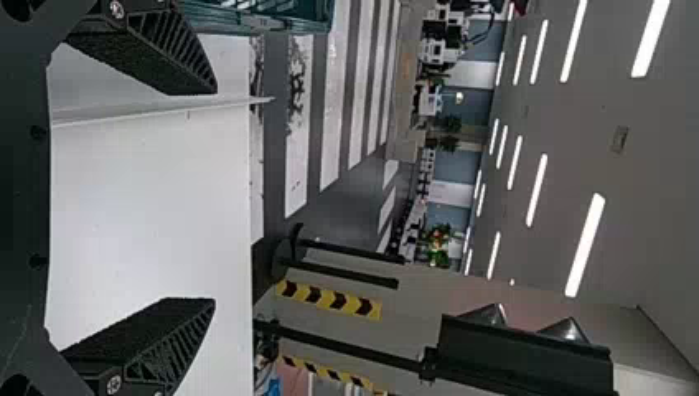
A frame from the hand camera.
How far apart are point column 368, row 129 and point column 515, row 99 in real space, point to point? roughly 628.7 cm
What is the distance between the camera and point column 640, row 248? The camera is 284.1 cm from point column 640, row 248.
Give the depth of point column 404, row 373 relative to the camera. Its depth is about 253.2 cm.
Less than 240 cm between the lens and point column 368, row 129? nope
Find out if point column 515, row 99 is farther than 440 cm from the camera yep
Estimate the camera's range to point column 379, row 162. That's 624.5 cm.
